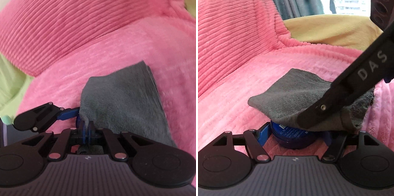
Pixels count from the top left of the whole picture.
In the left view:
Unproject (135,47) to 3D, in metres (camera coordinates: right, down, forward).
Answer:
(0.096, -0.125, 0.253)

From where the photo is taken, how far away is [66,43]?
0.39m

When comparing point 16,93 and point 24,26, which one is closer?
point 24,26

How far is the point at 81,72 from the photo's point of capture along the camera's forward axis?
0.989ft

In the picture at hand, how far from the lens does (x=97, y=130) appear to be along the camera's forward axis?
0.10 m

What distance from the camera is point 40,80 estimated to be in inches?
17.56

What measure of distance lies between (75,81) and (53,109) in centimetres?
12.4

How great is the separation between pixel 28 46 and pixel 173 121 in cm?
53.4

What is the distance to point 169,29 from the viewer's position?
0.23 metres

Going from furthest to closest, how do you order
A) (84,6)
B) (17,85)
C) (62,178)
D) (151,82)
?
(17,85) > (84,6) > (151,82) > (62,178)

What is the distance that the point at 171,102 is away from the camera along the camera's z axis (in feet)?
0.45

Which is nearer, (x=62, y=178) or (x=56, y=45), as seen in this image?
(x=62, y=178)

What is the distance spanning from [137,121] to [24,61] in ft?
1.79

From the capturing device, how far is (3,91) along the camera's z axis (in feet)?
1.95

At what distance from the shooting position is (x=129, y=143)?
69 millimetres

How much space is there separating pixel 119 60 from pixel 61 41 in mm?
264

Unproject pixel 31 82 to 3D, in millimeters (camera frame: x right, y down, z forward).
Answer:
(-364, -86, 531)

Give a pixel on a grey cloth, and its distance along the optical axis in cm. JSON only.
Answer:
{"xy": [121, 99], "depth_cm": 16.0}
